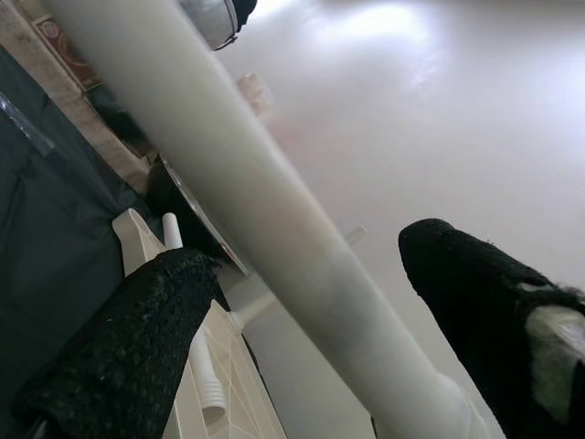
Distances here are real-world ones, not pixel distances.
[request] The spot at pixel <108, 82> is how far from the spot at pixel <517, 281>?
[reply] 9.0 centimeters
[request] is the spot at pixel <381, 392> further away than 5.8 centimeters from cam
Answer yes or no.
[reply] yes
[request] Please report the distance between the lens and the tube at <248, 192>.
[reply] 8.1 centimeters
